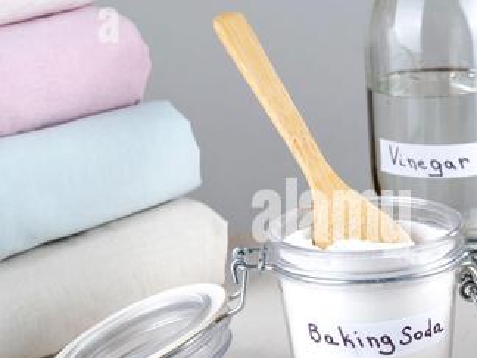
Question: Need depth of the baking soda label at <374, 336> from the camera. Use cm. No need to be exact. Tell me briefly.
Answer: 88 cm or so.

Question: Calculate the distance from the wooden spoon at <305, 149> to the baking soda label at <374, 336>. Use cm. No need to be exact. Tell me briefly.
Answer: I get 12 cm.

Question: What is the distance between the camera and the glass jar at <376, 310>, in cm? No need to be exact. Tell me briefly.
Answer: Close to 88 cm.

